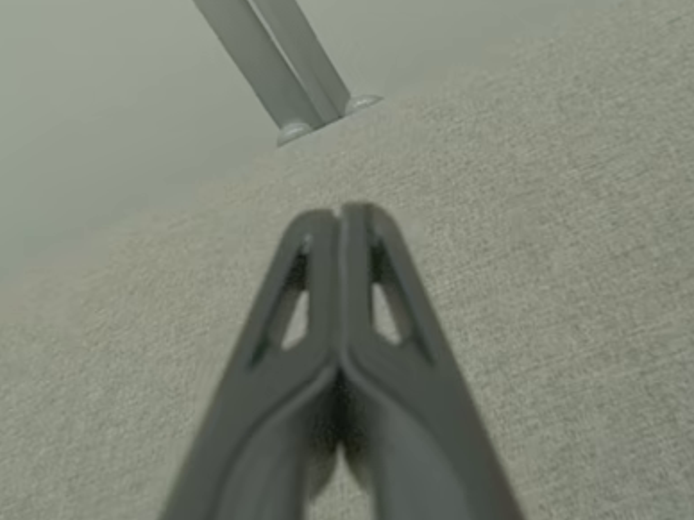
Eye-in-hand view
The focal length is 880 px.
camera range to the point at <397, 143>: 404 mm.
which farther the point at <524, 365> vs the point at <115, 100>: The point at <115, 100>.
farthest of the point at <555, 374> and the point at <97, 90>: The point at <97, 90>.
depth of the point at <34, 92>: 768 mm.
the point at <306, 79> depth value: 756 mm.
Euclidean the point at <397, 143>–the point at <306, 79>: 372 mm.
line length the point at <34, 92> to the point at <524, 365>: 628 mm.
